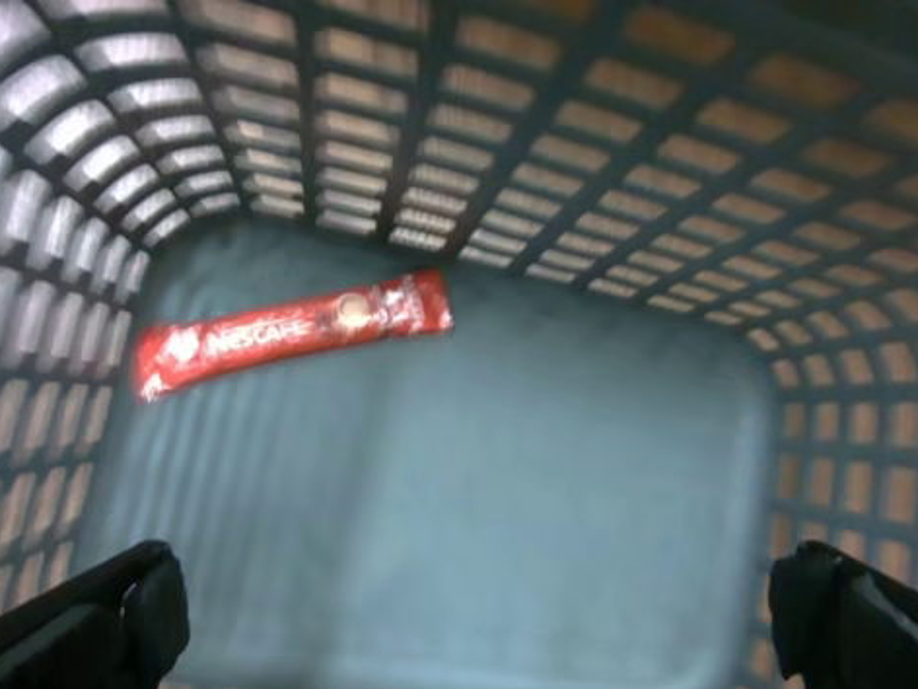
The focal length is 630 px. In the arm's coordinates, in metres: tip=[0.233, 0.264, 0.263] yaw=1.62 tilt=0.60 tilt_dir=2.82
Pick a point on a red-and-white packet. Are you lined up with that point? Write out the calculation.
Red-and-white packet: pixel (195, 351)
Going straight down, the gripper lands at: (371, 461)
Error right in the image ~ -0.087 m
Error up in the image ~ 0.055 m
Image right, in the arm's axes = (cos(yaw), sin(yaw)) = (cos(1.62), sin(1.62)) = (-0.049, 0.999)
Image up, in the arm's axes = (-sin(yaw), cos(yaw)) = (-0.999, -0.049)
Move = error right * image right + error up * image up = -0.087 * (-0.049, 0.999) + 0.055 * (-0.999, -0.049) = (-0.051, -0.090) m
New position = tip + move = (0.233, 0.264) + (-0.051, -0.090) = (0.182, 0.174) m
Length of the move = sqrt((-0.051)**2 + (-0.090)**2) = 0.103 m
Lined up (within 0.02 m)? 0.103 >= 0.02, so no
